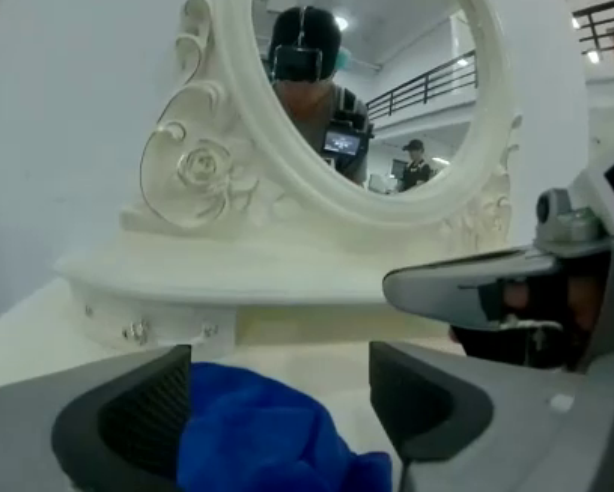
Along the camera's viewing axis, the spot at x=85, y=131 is 0.220 m out.
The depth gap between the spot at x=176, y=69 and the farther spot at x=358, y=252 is 0.132 m.
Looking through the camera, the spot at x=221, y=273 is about 0.204 m away.
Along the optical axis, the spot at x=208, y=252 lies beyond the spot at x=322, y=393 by 0.047 m.
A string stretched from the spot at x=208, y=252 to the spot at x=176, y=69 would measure 0.232 m.
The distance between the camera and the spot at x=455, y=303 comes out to 0.116 m.
